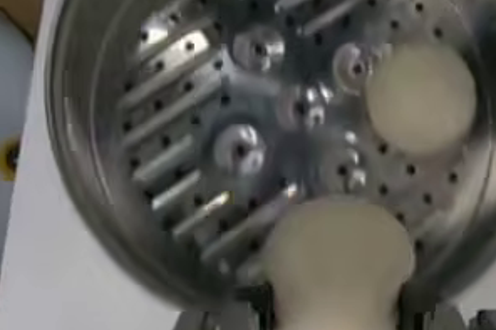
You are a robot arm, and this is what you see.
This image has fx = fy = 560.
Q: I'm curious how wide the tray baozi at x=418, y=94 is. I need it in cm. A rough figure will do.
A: The real-world width of the tray baozi at x=418, y=94 is close to 7 cm.
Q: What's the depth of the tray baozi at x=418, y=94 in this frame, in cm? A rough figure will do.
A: The z-distance from the camera to the tray baozi at x=418, y=94 is 36 cm.
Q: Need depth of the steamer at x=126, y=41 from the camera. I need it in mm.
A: The range from the camera to the steamer at x=126, y=41 is 379 mm.
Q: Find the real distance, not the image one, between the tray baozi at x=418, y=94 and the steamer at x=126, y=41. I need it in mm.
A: The steamer at x=126, y=41 lies at a distance from the tray baozi at x=418, y=94 of about 200 mm.
